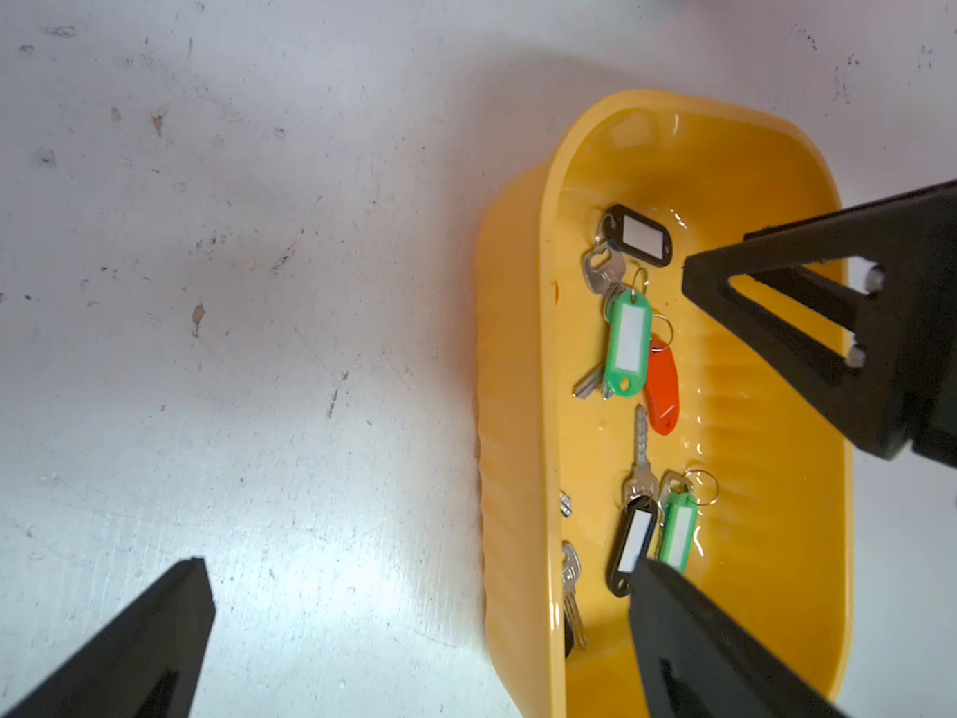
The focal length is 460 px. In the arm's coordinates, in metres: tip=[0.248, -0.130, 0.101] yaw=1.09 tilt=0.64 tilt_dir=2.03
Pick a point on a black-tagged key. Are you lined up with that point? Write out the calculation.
Black-tagged key: pixel (637, 524)
Going straight down, the gripper lands at: (321, 474)
Offset right in the picture ≈ 0.156 m
Offset up in the picture ≈ -0.038 m
Picture right, in the arm's axes = (cos(yaw), sin(yaw)) = (cos(1.09), sin(1.09)) = (0.462, 0.887)
Picture up, in the arm's axes = (-sin(yaw), cos(yaw)) = (-0.887, 0.462)
Move = offset right * picture right + offset up * picture up = 0.156 * (0.462, 0.887) + (-0.038) * (-0.887, 0.462) = (0.106, 0.121) m
Goal = tip + move = (0.248, -0.130) + (0.106, 0.121) = (0.354, -0.009) m
Distance to move = sqrt(0.106^2 + 0.121^2) = 0.161 m
Lined up (within 0.02 m)? 0.161 >= 0.02, so no
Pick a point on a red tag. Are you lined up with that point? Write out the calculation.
Red tag: pixel (660, 386)
Going straight down, the gripper lands at: (321, 474)
Offset right in the picture ≈ 0.175 m
Offset up in the picture ≈ 0.026 m
Picture right, in the arm's axes = (cos(yaw), sin(yaw)) = (cos(1.09), sin(1.09)) = (0.462, 0.887)
Picture up, in the arm's axes = (-sin(yaw), cos(yaw)) = (-0.887, 0.462)
Move = offset right * picture right + offset up * picture up = 0.175 * (0.462, 0.887) + 0.026 * (-0.887, 0.462) = (0.058, 0.167) m
Goal = tip + move = (0.248, -0.130) + (0.058, 0.167) = (0.306, 0.037) m
Distance to move = sqrt(0.058^2 + 0.167^2) = 0.177 m
Lined up (within 0.02 m)? 0.177 >= 0.02, so no
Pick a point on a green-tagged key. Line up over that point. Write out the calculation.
Green-tagged key: pixel (628, 310)
Going straight down, the gripper lands at: (321, 474)
Offset right in the picture ≈ 0.145 m
Offset up in the picture ≈ 0.061 m
Picture right, in the arm's axes = (cos(yaw), sin(yaw)) = (cos(1.09), sin(1.09)) = (0.462, 0.887)
Picture up, in the arm's axes = (-sin(yaw), cos(yaw)) = (-0.887, 0.462)
Move = offset right * picture right + offset up * picture up = 0.145 * (0.462, 0.887) + 0.061 * (-0.887, 0.462) = (0.013, 0.157) m
Goal = tip + move = (0.248, -0.130) + (0.013, 0.157) = (0.261, 0.027) m
Distance to move = sqrt(0.013^2 + 0.157^2) = 0.158 m
Lined up before the move (within 0.02 m)? 0.158 >= 0.02, so no
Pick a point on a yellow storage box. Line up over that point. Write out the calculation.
Yellow storage box: pixel (711, 167)
Going straight down, the gripper lands at: (321, 474)
Offset right in the picture ≈ 0.165 m
Offset up in the picture ≈ 0.120 m
Picture right, in the arm's axes = (cos(yaw), sin(yaw)) = (cos(1.09), sin(1.09)) = (0.462, 0.887)
Picture up, in the arm's axes = (-sin(yaw), cos(yaw)) = (-0.887, 0.462)
Move = offset right * picture right + offset up * picture up = 0.165 * (0.462, 0.887) + 0.120 * (-0.887, 0.462) = (-0.030, 0.202) m
Goal = tip + move = (0.248, -0.130) + (-0.030, 0.202) = (0.218, 0.072) m
Distance to move = sqrt((-0.030)^2 + 0.202^2) = 0.204 m
Lined up before the move (within 0.02 m)? 0.204 >= 0.02, so no
